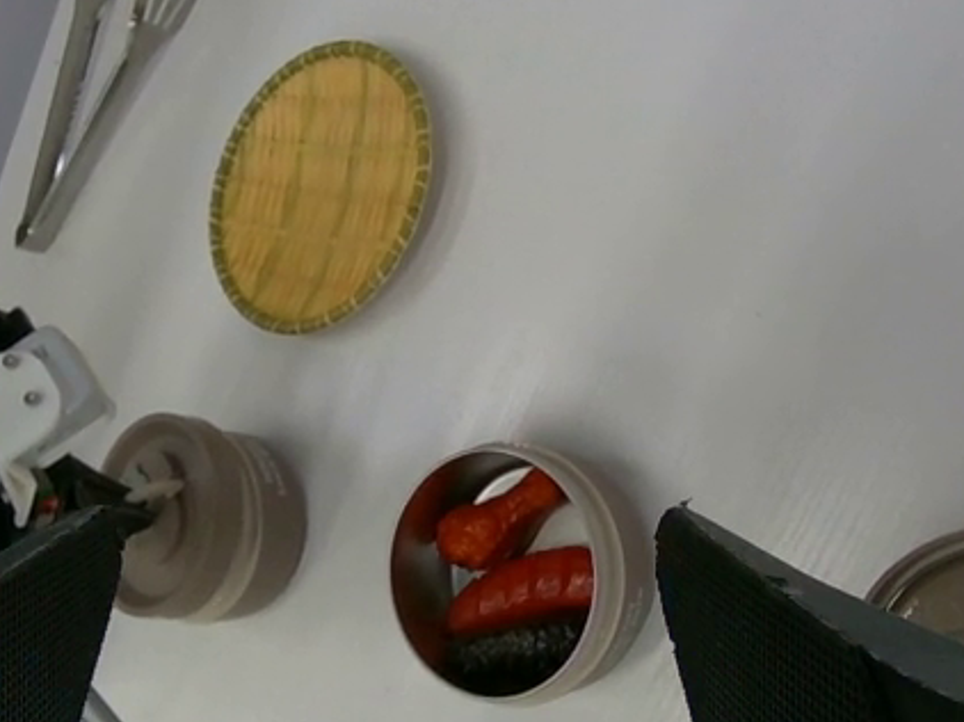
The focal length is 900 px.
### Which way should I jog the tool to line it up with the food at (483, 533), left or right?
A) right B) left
A

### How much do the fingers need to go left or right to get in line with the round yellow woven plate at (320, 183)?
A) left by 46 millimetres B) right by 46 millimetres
A

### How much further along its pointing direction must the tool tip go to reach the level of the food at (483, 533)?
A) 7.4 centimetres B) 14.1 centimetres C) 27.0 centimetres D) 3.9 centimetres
B

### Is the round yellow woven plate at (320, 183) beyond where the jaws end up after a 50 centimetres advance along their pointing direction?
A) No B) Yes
A

